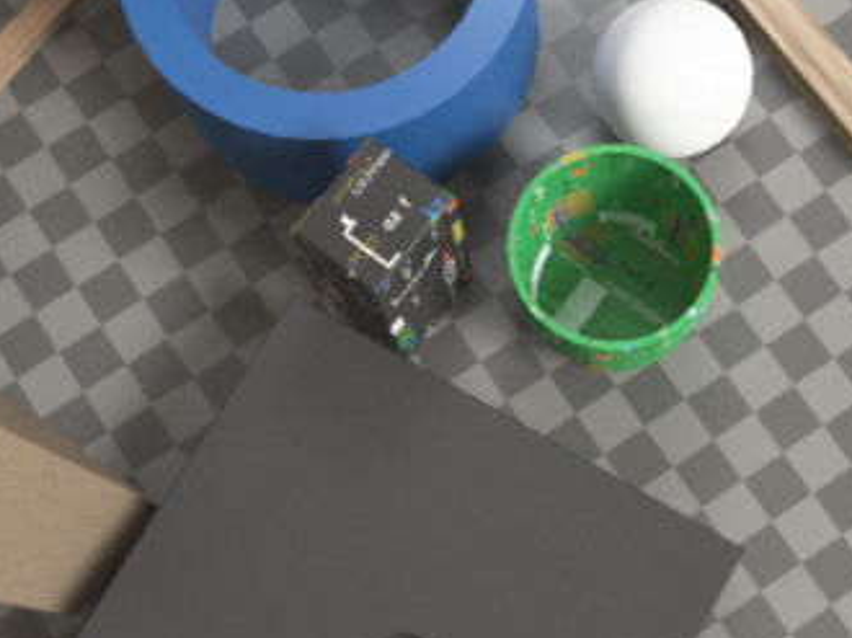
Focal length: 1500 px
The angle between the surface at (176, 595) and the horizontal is 0 deg.
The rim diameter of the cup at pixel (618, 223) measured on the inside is 4.5 cm.
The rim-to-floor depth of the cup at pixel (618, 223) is 3.9 cm.
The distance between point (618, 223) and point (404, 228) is 8.0 cm.
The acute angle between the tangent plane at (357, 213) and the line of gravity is 90 deg.
